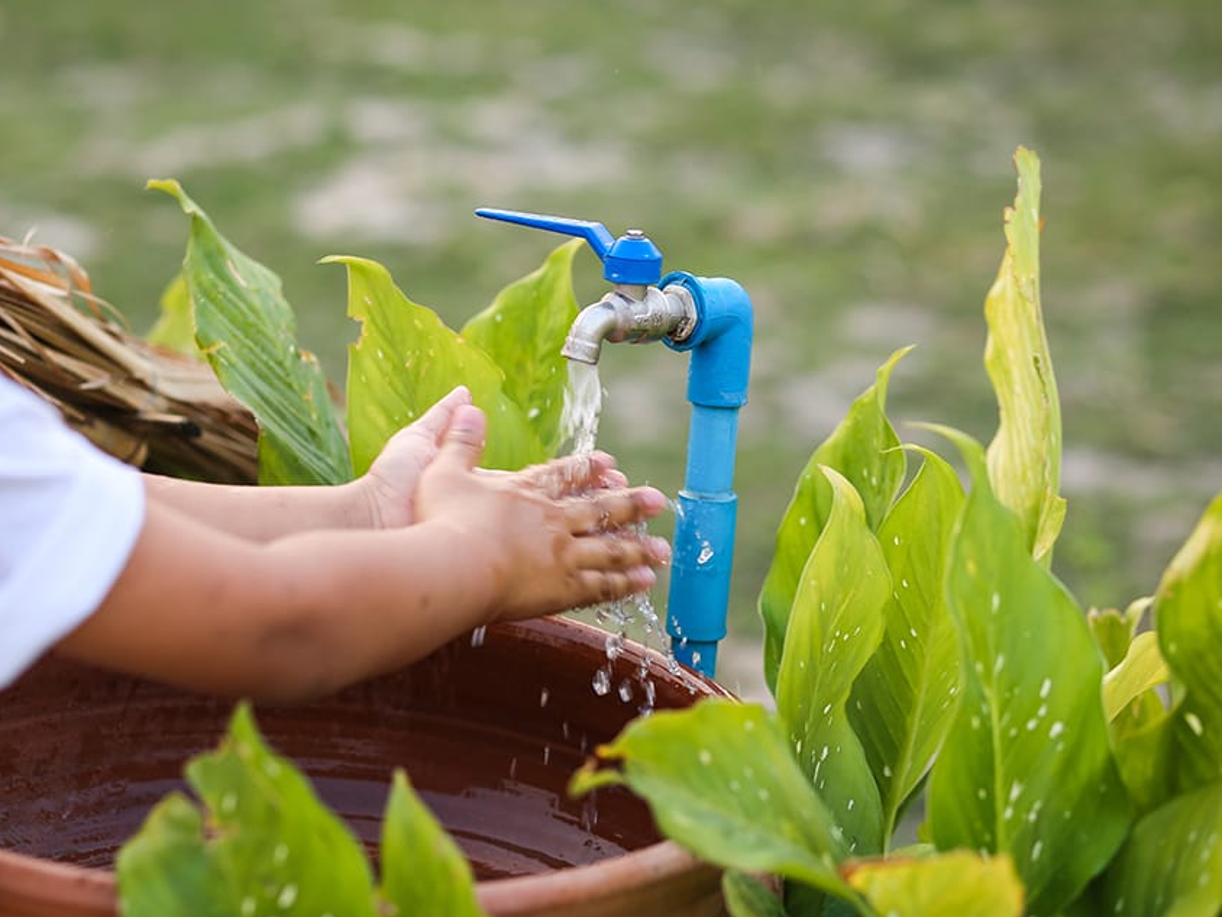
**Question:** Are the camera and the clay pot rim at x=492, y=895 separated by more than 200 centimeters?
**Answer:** no

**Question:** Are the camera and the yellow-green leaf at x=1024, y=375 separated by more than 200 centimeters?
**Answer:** no

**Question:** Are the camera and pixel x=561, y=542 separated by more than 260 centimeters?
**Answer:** no

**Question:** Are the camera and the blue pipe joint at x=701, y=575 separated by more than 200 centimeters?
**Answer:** no

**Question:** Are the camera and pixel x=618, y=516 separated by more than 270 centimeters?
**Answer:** no

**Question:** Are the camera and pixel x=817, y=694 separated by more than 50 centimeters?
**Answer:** yes

